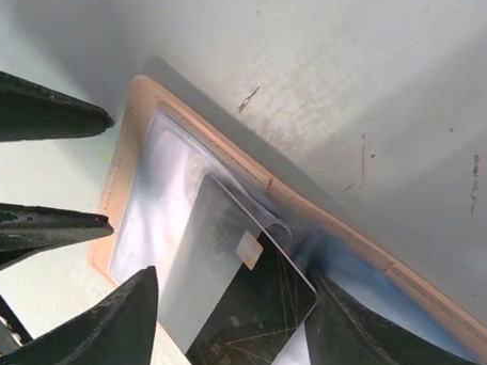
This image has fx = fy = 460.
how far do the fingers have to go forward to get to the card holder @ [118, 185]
50 millimetres
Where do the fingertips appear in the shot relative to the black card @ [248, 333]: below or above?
above
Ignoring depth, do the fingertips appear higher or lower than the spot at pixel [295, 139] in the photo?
lower
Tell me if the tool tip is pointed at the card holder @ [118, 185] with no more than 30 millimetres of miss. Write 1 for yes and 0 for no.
0
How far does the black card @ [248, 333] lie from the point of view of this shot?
160 millimetres
